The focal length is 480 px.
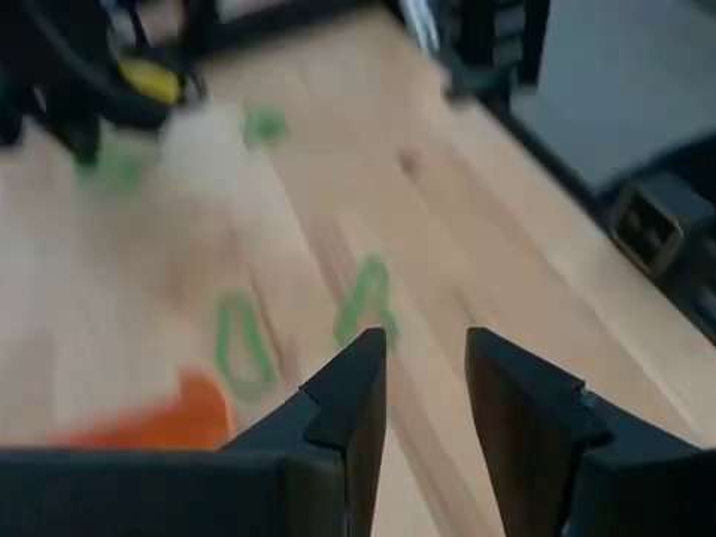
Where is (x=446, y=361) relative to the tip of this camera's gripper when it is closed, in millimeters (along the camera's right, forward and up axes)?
(36, 172, -35)

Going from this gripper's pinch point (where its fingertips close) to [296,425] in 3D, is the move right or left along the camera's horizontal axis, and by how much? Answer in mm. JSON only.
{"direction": "left", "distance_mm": 24}

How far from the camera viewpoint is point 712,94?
4.944 ft

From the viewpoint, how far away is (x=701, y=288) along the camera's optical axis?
26.6cm

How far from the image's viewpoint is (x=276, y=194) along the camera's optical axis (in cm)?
39.4

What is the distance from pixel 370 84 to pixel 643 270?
30.2 cm

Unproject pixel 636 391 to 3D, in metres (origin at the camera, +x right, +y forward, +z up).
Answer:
(0.150, 0.251, -0.066)

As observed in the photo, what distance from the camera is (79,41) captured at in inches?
9.94

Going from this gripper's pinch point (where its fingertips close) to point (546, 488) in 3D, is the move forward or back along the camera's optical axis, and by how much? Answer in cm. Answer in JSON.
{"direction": "back", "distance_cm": 4.2}

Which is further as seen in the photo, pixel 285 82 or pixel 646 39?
pixel 646 39

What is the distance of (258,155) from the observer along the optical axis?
42.7cm

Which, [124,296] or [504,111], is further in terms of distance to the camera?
[504,111]

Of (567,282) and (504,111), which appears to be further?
(504,111)

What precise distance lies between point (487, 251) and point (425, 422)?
0.411 feet

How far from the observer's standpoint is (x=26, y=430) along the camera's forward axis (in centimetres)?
30.3

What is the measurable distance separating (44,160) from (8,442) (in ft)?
0.940

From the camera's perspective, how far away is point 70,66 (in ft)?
0.830

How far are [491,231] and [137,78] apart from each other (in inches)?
9.87

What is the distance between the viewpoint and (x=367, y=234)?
13.81 inches

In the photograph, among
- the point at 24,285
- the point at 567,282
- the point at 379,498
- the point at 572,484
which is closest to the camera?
the point at 572,484

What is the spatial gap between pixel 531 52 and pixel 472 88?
299 mm

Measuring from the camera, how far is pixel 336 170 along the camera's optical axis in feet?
1.307

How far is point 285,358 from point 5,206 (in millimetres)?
321

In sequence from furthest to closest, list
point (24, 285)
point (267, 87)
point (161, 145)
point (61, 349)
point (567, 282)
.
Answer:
1. point (267, 87)
2. point (161, 145)
3. point (24, 285)
4. point (61, 349)
5. point (567, 282)

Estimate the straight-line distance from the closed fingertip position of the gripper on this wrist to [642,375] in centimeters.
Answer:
20.6

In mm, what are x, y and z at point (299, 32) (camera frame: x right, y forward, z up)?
(-65, 544, 264)

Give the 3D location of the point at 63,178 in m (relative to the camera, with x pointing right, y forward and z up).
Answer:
(-0.268, 0.454, 0.082)
